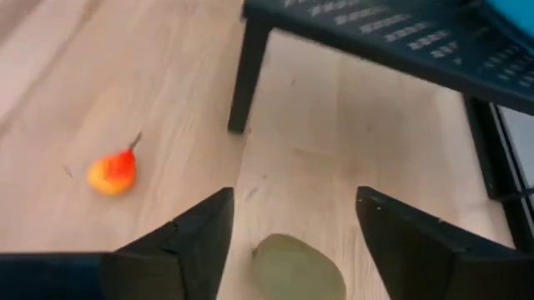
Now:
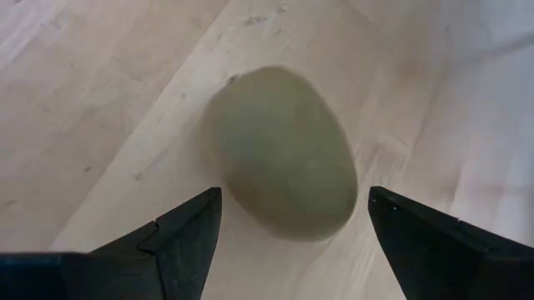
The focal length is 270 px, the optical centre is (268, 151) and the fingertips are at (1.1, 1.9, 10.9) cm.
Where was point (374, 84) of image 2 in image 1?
[335, 189]
